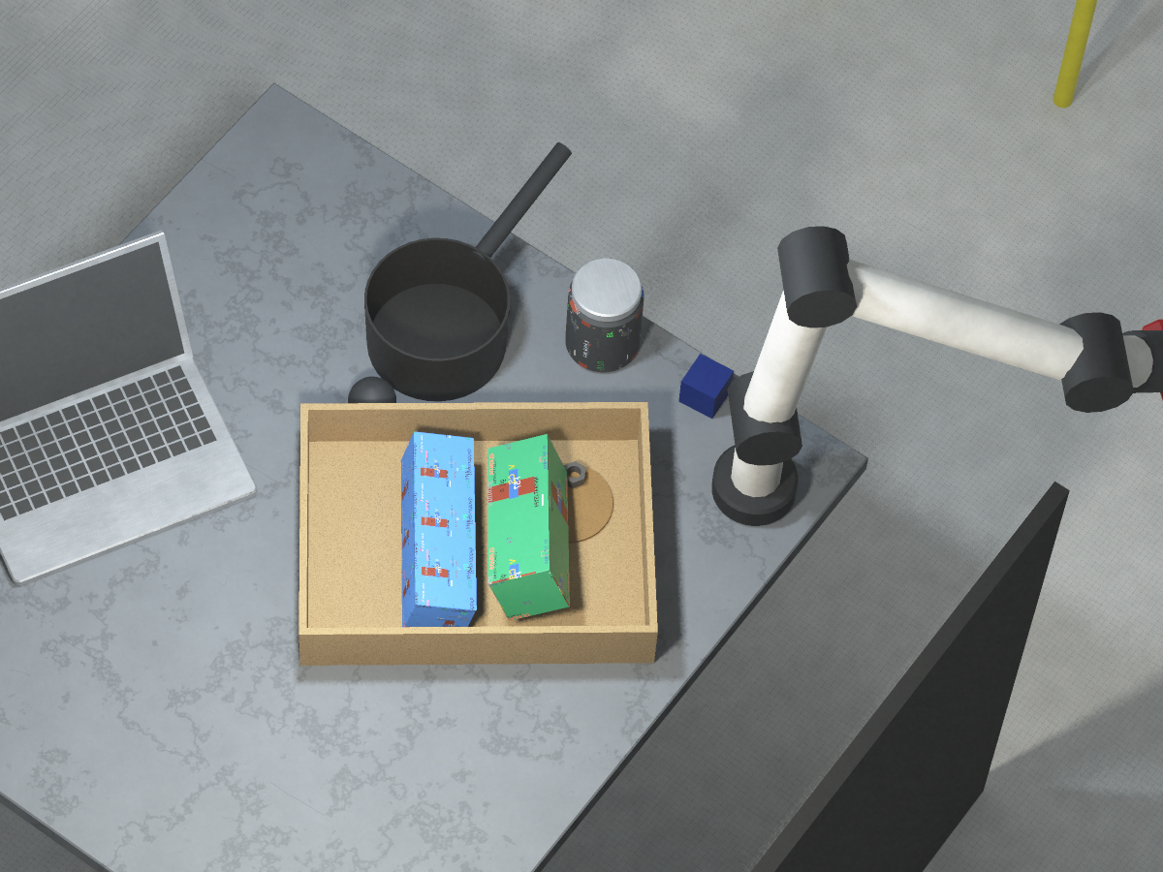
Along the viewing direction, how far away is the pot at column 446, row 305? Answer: 4.83 m
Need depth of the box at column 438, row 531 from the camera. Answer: 4.59 m
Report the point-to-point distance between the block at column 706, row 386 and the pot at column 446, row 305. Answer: 0.33 m
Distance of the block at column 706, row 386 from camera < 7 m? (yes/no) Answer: yes
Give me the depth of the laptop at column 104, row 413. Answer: 4.72 m
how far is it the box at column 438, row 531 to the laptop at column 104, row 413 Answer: 0.44 m
